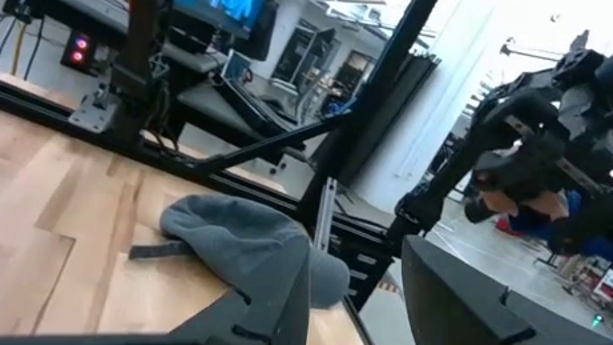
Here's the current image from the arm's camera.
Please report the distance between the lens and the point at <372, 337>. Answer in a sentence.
Seen from the camera, the point at <372, 337> lies at a depth of 485 millimeters.

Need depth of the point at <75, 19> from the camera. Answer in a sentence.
The distance from the camera to the point at <75, 19> comes out to 907 millimeters.

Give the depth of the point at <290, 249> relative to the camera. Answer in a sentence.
The point at <290, 249> sits 95 millimeters from the camera.

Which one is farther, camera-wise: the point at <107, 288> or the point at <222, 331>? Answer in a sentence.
Of the point at <107, 288> and the point at <222, 331>, the more remote from the camera is the point at <107, 288>.

